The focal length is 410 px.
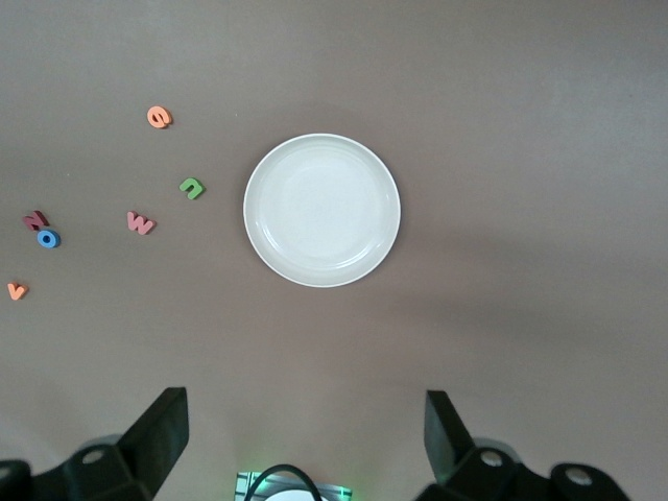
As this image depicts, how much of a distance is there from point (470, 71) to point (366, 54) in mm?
125

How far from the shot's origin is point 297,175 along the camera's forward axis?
518 mm

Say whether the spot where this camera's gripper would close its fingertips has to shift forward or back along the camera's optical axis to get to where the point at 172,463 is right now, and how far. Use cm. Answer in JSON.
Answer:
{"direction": "back", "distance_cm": 3.0}

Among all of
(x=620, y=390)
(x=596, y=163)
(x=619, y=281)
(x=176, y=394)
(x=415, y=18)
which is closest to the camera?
(x=176, y=394)

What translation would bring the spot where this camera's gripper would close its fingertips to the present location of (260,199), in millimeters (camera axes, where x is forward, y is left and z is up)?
(357, 87, 127)

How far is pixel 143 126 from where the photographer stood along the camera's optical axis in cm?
50.8

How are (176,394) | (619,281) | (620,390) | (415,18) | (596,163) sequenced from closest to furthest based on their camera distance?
(176,394)
(415,18)
(596,163)
(619,281)
(620,390)

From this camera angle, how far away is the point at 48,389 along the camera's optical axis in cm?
63.5

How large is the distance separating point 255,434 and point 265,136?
1.530 ft

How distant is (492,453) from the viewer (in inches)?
4.14

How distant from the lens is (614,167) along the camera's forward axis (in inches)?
19.99

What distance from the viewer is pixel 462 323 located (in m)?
0.579

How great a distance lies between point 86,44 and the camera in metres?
0.481

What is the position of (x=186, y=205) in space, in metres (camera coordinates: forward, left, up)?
(0.538, 0.201, 0.063)

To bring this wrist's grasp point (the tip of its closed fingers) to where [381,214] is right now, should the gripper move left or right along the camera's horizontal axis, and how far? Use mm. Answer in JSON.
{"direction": "right", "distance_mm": 69}

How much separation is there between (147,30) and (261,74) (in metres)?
0.142

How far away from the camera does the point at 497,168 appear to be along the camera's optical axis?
1.680 ft

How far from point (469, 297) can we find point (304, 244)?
0.795 ft

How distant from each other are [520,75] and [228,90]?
0.353 metres

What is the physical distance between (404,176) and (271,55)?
218 mm

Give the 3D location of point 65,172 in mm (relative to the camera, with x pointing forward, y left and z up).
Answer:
(529, 359, 105)

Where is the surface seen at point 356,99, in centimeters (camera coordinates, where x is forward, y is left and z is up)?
(49.2, -2.4, 18.6)

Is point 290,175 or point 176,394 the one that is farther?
point 290,175

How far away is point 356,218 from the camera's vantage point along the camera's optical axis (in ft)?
1.748

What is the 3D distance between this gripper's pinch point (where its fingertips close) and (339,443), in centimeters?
54.7

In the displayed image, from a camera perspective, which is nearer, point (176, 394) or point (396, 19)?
point (176, 394)

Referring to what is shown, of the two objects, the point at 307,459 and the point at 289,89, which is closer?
the point at 289,89
